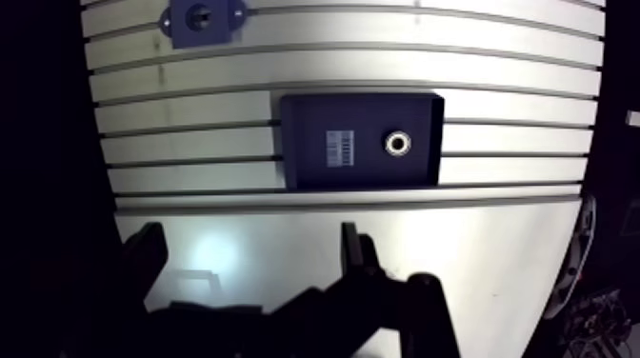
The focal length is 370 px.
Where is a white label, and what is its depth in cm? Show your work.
Position in the image: (341, 143)
Opposite edges: (340, 130), (340, 167)
Span in the image = 167 - 130 = 37 px
Real span ≈ 5.0 cm
Depth = focal length × real span / span in the image = 370 × 5.0 / 37 = 50.0 cm
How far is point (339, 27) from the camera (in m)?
0.43
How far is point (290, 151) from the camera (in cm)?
46.8
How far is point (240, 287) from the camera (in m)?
0.59
